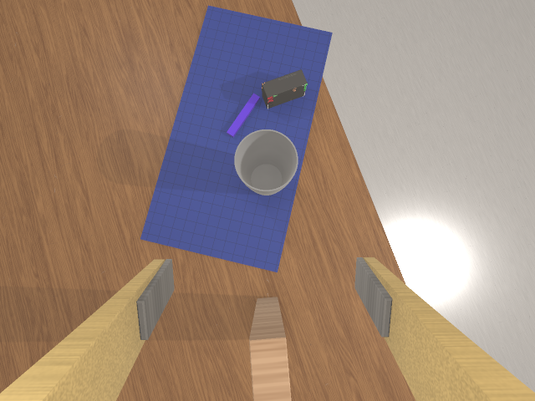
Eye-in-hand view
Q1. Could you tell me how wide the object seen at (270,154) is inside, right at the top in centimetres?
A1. 8.1

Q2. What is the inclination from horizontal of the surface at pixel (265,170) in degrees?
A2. 0

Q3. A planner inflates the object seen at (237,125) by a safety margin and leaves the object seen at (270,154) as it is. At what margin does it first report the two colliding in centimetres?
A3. 6.5

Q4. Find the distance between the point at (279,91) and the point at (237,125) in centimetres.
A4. 9.2

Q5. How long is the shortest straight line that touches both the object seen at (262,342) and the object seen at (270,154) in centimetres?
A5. 15.3

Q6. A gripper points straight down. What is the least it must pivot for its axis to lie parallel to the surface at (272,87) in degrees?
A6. 90

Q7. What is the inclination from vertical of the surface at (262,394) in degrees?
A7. 90

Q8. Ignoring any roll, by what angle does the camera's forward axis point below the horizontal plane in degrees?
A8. 82

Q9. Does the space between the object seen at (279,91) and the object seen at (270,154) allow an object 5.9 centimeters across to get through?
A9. yes

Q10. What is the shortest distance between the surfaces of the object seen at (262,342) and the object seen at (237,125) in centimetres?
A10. 27.5

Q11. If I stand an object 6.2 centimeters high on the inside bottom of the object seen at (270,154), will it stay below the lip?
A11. yes

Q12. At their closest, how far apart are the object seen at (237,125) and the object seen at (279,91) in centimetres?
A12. 0.5

